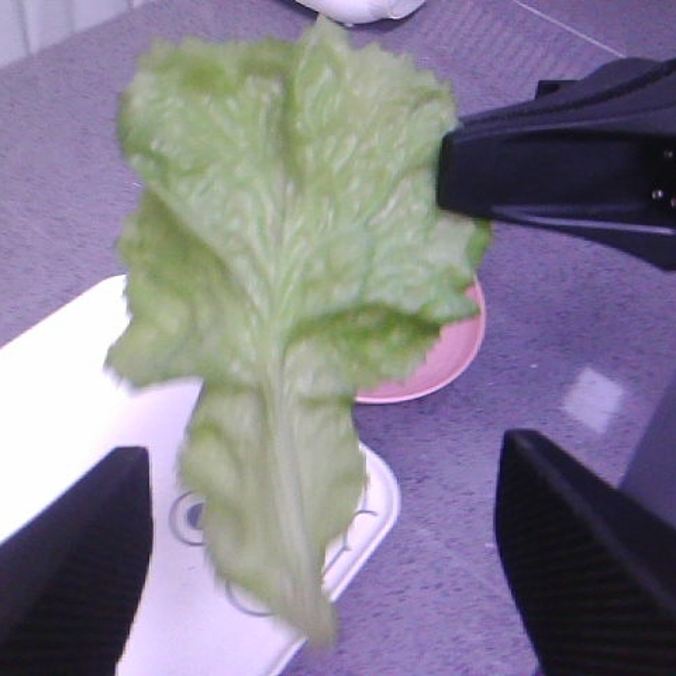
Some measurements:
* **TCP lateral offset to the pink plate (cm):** right 10.9
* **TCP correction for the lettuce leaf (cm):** left 0.5 / up 1.0
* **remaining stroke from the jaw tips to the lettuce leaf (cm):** 8.5
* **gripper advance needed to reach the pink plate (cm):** 38.6
